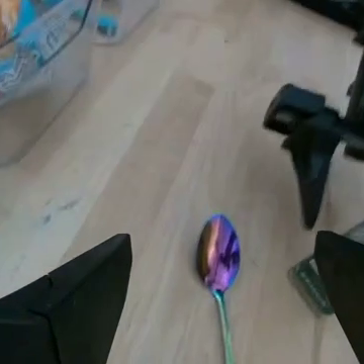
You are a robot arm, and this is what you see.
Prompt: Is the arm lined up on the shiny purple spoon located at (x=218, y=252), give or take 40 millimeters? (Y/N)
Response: N

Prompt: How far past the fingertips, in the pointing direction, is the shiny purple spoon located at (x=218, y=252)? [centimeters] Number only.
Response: 11.0

